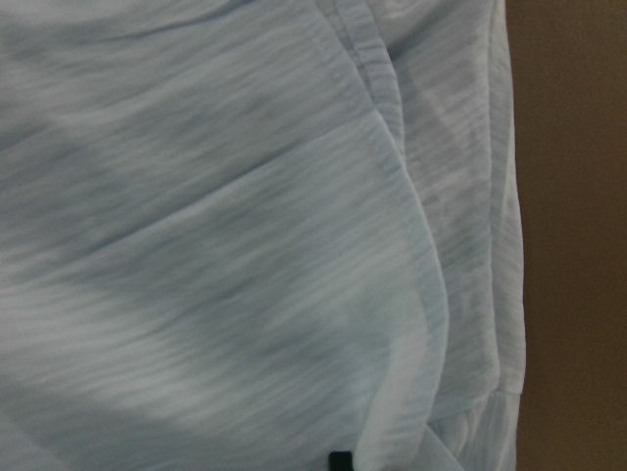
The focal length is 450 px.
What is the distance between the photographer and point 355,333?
0.154 m

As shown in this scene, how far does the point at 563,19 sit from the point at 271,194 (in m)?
0.125

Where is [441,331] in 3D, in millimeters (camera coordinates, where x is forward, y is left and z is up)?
(154, -43, -33)

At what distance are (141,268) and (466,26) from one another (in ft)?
0.462

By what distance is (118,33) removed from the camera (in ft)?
0.498

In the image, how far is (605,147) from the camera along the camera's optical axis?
16.5 cm

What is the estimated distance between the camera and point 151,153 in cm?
15.1

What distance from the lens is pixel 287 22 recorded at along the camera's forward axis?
15.6cm

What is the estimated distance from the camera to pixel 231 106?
0.504ft

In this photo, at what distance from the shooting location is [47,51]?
0.492 feet

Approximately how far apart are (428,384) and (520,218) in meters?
0.066

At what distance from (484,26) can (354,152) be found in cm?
6.6

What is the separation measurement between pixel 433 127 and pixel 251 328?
94 mm

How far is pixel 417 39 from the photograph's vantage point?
0.521 feet

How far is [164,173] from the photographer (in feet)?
0.497

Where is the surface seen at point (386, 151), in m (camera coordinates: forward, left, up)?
(0.157, -0.025, 0.029)

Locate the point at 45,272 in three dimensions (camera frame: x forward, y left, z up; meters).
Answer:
(0.147, 0.088, -0.012)

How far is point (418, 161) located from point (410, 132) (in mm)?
10
